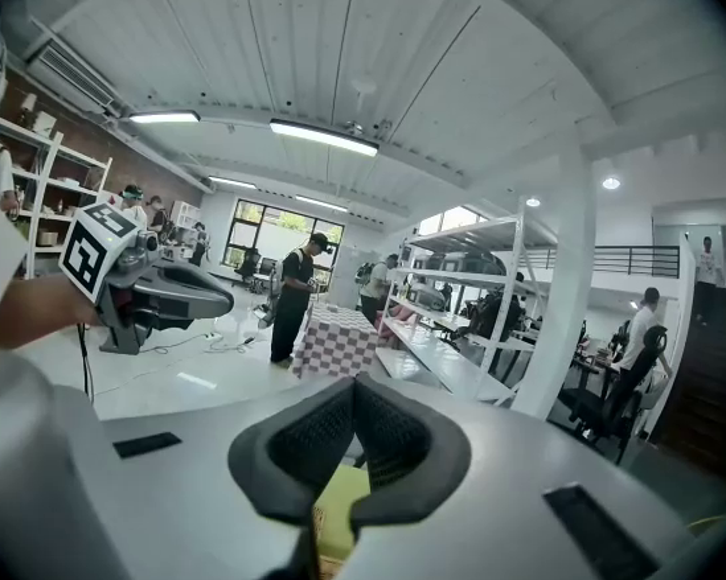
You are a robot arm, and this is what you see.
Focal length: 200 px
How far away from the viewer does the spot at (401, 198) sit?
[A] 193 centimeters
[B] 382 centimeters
B

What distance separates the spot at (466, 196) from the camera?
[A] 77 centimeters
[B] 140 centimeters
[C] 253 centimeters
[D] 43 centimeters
C

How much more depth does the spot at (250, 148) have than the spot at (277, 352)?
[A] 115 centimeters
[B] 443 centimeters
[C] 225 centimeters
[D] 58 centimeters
D

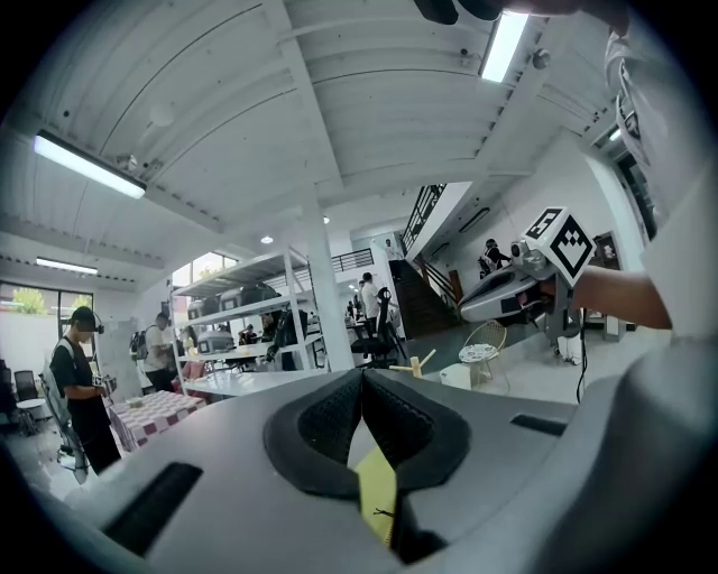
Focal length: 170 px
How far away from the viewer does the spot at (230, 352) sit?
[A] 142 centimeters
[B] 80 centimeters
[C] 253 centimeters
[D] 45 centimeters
A

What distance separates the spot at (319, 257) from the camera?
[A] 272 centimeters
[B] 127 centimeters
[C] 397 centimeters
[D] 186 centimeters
D

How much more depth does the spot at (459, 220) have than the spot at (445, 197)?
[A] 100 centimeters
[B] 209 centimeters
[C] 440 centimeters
A

